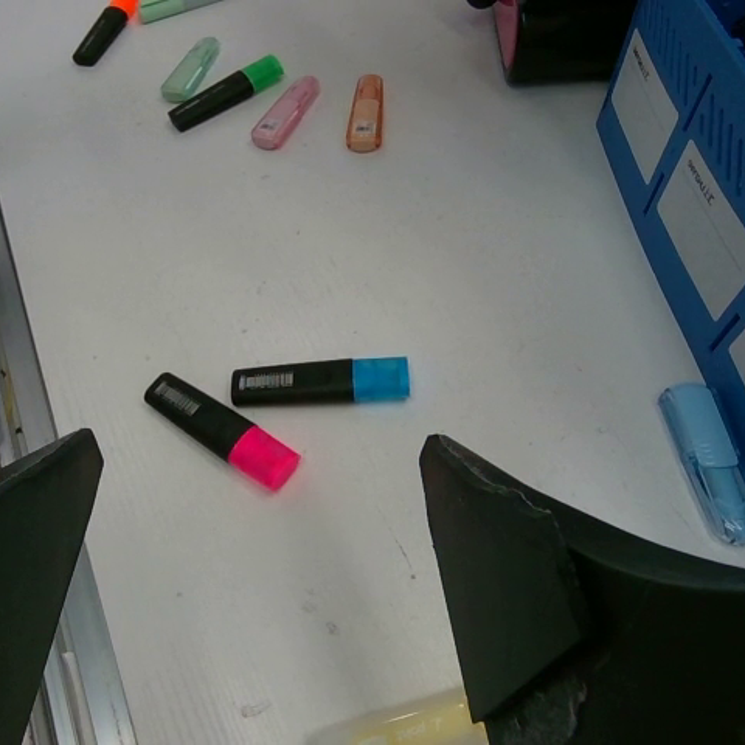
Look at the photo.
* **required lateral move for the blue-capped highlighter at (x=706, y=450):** right
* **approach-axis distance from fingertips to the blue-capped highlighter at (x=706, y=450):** 8.5 cm
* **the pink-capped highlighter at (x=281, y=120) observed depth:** 48.3 cm
